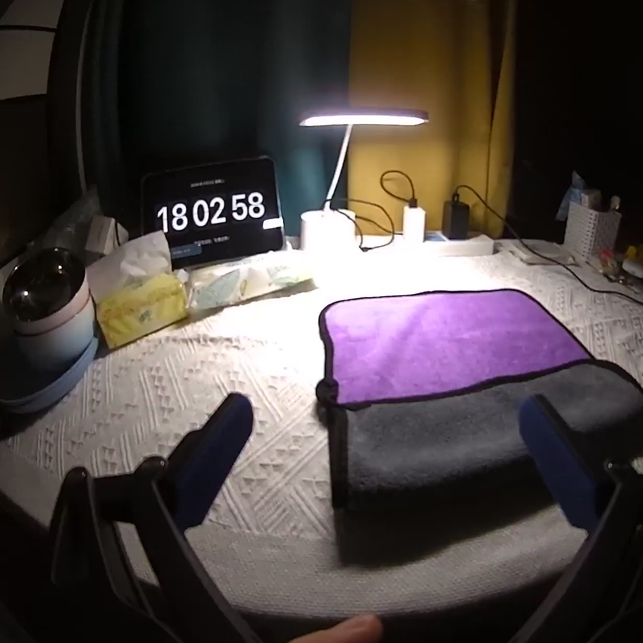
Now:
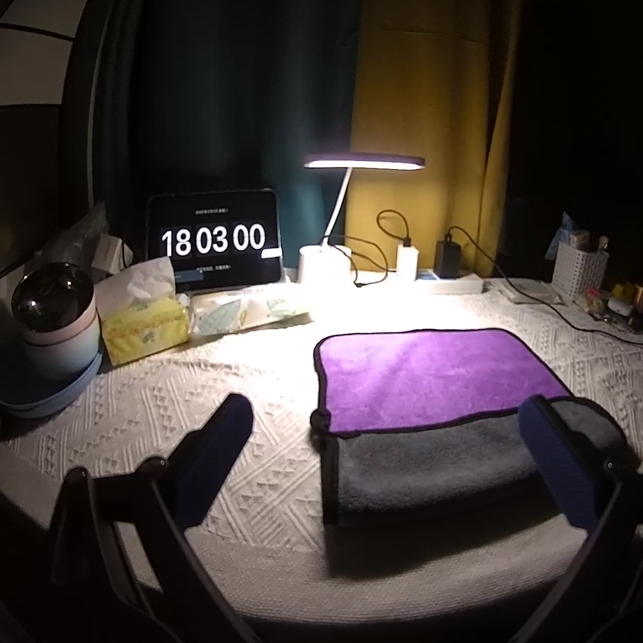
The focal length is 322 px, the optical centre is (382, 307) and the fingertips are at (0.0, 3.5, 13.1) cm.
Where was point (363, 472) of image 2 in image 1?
[374, 447]
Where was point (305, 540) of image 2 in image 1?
[313, 526]
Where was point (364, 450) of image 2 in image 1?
[376, 422]
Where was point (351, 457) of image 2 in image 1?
[361, 431]
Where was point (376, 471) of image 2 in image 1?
[389, 446]
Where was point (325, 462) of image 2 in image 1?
[333, 437]
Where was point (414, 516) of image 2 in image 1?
[432, 495]
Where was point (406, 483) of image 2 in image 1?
[423, 458]
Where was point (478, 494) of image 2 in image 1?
[502, 467]
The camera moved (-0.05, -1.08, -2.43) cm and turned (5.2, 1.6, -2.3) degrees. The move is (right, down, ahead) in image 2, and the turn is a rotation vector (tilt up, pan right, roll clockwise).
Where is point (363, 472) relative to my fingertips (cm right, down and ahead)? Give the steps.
Same point in image 1: (374, 447)
Lens distortion: too large to triangulate
Estimated depth ≈ 22.8 cm
Right of the camera ≈ -1.5 cm
Down from the camera ≈ 12.9 cm
From the fingertips = (right, down, depth) − fingertips = (-1.5, 12.9, 22.8) − (0.0, 3.5, 13.1) = (-1.5, 9.4, 9.7) cm
If I closed now, would that point be between the fingertips? no
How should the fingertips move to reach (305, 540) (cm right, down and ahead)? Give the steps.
Same point in image 1: (313, 526)
Lens distortion: too large to triangulate
Estimated depth ≈ 17.7 cm
Right of the camera ≈ -5.4 cm
Down from the camera ≈ 16.4 cm
From the fingertips = (right, down, depth) − fingertips = (-5.4, 16.4, 17.7) − (0.0, 3.5, 13.1) = (-5.4, 12.9, 4.6) cm
If I closed now, would that point be between the fingertips? no
